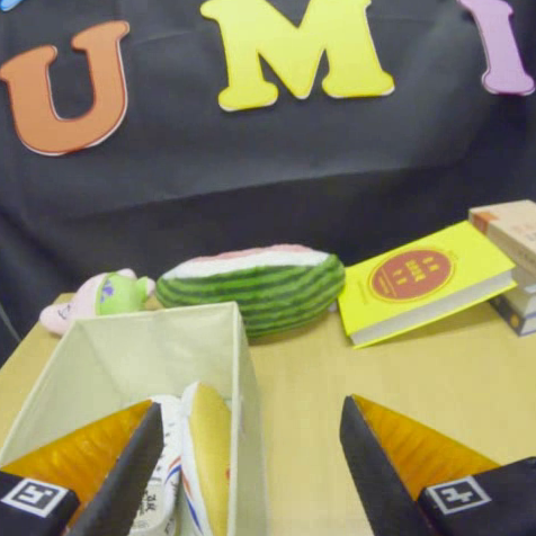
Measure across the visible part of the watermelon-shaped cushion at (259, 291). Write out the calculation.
True span ≈ 27.5 cm
Opposite edges: (167, 306), (344, 278)
Span in the image = sqrt((344 - 167)^2 + (306 - 278)^2) = 179 px
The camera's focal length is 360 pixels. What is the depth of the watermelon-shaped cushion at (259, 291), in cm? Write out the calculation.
Depth = focal length * true span / span in the image = 360 * 27.5 / 179 = 55.3 cm
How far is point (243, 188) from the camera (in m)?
0.719
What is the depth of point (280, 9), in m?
0.551
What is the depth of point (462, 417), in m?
0.346
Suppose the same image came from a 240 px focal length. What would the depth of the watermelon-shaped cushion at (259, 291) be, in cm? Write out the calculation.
Depth = focal length * true span / span in the image = 240 * 27.5 / 179 = 36.9 cm
